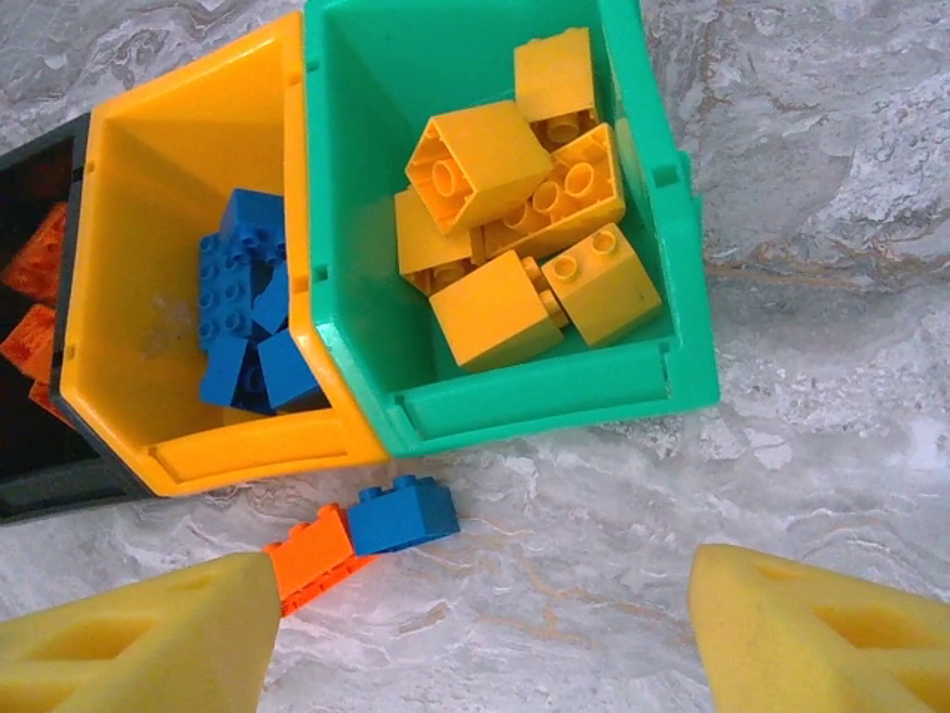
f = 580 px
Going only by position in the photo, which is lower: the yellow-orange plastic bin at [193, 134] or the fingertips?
In the photo, the fingertips appear lower than the yellow-orange plastic bin at [193, 134].
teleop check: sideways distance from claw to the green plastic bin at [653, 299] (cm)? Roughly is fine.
6 centimeters to the right, roughly.
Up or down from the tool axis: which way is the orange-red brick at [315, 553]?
Shift down.
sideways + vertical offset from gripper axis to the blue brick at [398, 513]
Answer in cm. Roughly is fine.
Go 3 centimeters to the left and 7 centimeters down.
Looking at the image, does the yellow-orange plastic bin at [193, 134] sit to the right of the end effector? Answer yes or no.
No
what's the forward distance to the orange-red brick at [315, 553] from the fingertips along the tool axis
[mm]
102 millimeters along the approach axis.
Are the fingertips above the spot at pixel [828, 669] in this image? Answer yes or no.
Yes.
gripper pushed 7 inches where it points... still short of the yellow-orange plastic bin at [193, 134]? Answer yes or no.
Yes
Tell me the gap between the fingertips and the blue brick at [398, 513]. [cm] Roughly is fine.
Looks like 13 centimeters.
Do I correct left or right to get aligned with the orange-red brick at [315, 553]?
Hmm, left.
